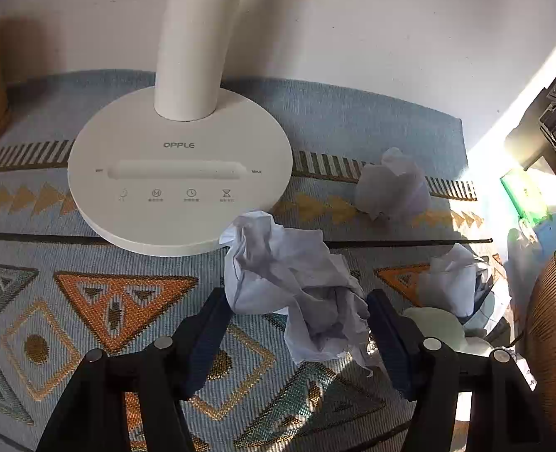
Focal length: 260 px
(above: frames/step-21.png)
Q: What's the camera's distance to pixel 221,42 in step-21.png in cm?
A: Approximately 12.5 centimetres.
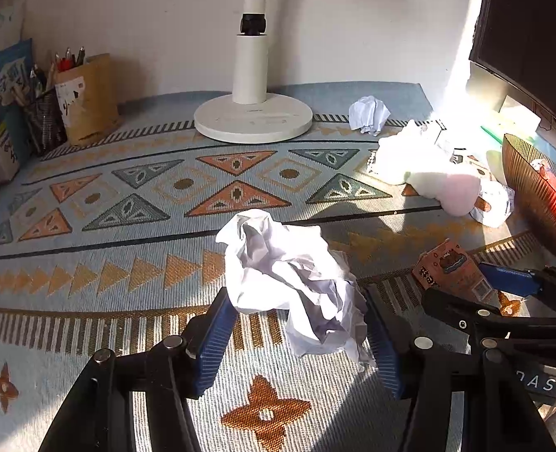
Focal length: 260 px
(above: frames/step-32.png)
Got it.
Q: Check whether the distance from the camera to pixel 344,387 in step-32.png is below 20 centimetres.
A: yes
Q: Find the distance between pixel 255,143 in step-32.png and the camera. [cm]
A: Roughly 27.4 centimetres from the viewpoint.
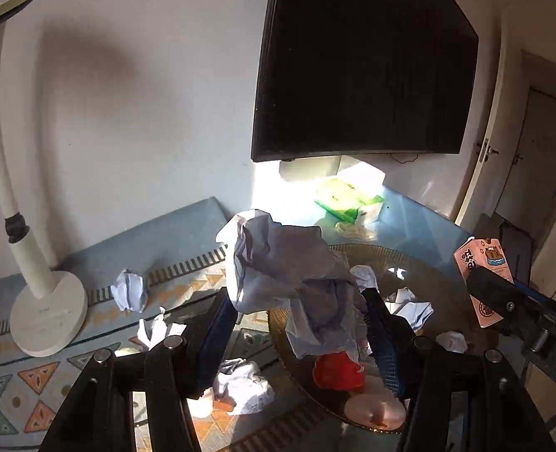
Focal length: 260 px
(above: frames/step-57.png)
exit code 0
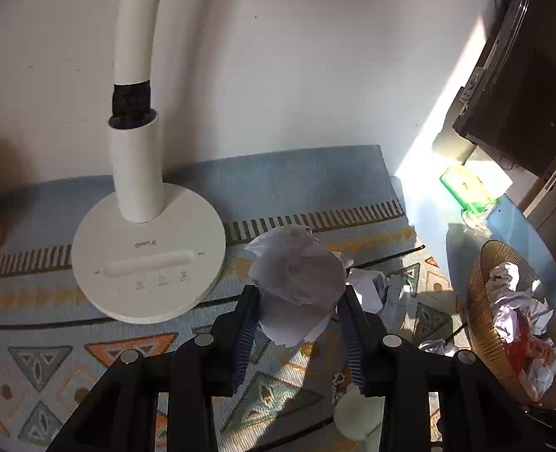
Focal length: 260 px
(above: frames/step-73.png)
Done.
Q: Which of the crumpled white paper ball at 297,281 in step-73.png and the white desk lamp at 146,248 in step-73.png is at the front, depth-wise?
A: It looks like the crumpled white paper ball is nearer.
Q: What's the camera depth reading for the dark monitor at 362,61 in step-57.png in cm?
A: The dark monitor at 362,61 in step-57.png sits about 35.3 centimetres away.
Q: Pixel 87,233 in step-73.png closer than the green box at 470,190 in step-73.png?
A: yes
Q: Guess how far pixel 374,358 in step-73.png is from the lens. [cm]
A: 6.8 centimetres, roughly.
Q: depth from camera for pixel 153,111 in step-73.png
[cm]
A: Approximately 17.1 centimetres.
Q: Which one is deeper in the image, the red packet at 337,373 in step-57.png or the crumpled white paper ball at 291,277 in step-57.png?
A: The red packet is the farther one.
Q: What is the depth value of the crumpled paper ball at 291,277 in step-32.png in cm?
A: Maybe 9.8 centimetres.
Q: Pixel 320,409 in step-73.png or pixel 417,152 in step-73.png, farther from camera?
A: Probably pixel 417,152 in step-73.png.
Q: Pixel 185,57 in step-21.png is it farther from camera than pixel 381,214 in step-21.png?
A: no
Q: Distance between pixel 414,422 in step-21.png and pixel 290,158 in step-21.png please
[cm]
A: 16.0 centimetres or so.
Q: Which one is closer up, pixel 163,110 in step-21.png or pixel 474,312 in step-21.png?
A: Pixel 474,312 in step-21.png is closer.
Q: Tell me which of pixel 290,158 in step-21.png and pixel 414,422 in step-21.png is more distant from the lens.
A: I think pixel 290,158 in step-21.png.
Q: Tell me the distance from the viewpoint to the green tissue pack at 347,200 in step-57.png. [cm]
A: 52.3 centimetres.
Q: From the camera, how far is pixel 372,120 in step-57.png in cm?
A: Roughly 44.0 centimetres.
